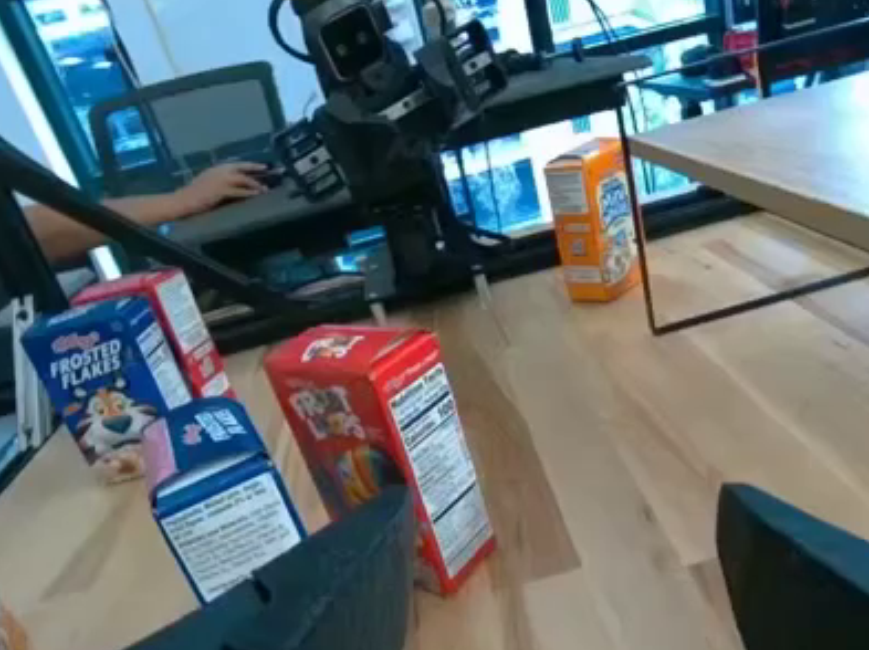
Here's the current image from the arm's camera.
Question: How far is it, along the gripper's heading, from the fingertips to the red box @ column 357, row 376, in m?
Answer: Approximately 0.177 m.

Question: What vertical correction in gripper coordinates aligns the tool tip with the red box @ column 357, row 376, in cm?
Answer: 4.1 cm down.

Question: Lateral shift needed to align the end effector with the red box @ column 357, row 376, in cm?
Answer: 7.1 cm to the left.

